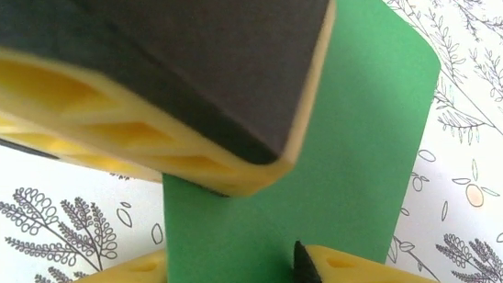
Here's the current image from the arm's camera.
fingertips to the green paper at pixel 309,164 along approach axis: 0.028 metres
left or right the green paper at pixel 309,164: Right
